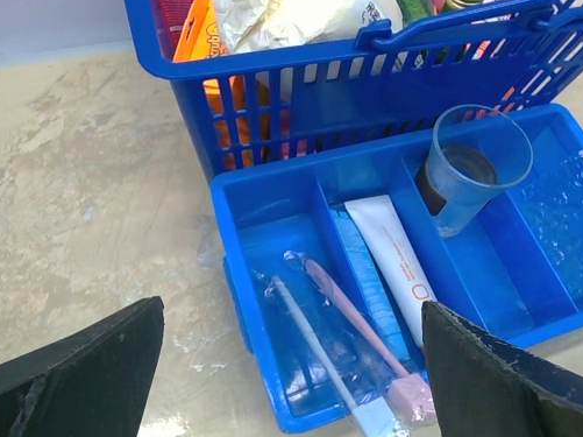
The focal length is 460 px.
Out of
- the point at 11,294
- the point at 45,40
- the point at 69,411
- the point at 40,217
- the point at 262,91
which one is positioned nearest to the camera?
the point at 69,411

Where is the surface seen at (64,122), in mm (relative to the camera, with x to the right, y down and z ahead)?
(-233, -98, 481)

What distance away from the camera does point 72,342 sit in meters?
0.104

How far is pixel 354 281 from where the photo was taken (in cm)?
36.2

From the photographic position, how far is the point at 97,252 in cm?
41.4

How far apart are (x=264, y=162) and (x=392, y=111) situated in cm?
11.5

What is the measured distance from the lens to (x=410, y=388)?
0.885 ft

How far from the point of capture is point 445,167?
34.7 centimetres

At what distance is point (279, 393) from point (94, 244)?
23.3 centimetres

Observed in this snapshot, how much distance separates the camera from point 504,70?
35.5 centimetres

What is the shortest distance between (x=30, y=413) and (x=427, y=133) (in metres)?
0.371

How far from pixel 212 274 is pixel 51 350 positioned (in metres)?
0.313

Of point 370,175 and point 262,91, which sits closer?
point 262,91

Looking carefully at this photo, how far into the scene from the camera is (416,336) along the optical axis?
1.203 ft

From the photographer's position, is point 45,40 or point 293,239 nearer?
point 293,239

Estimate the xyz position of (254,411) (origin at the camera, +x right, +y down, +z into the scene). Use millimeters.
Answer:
(-30, 154, 357)

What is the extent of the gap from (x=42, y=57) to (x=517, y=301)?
563mm

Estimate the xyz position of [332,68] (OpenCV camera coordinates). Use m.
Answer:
(0.027, -0.100, 0.304)

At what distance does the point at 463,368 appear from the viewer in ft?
0.337

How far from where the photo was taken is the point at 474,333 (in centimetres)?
10.6

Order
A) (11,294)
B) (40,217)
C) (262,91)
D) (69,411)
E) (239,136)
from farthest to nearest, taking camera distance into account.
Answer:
(40,217), (11,294), (239,136), (262,91), (69,411)

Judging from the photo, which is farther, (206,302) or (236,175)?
(206,302)

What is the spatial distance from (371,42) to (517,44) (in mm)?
133
